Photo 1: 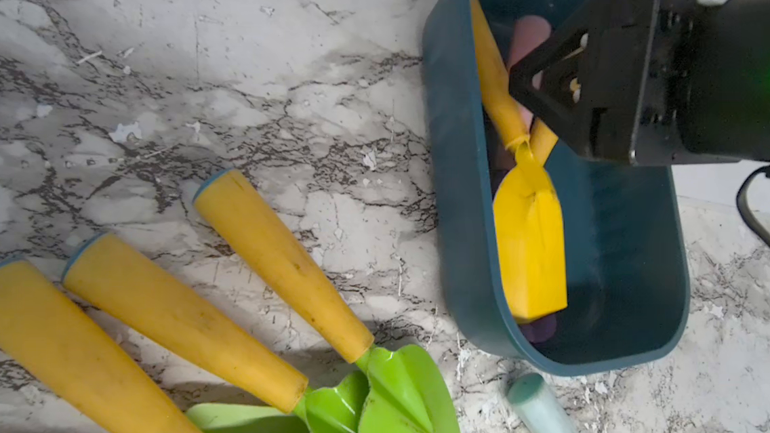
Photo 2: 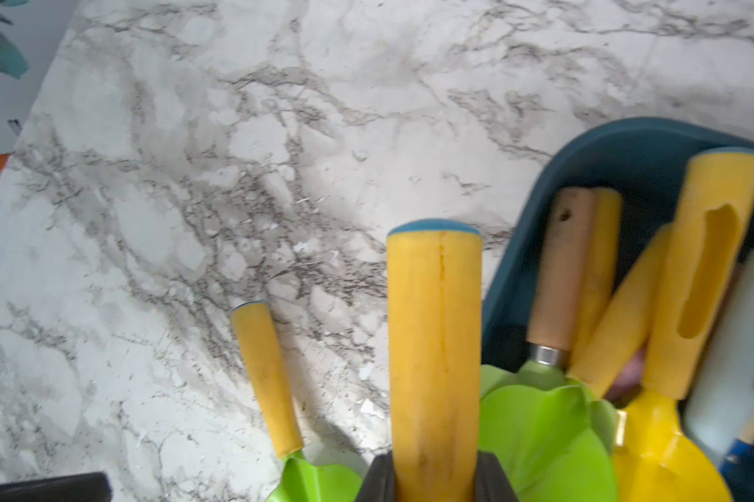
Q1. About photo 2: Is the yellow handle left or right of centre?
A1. left

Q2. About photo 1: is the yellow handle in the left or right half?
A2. left

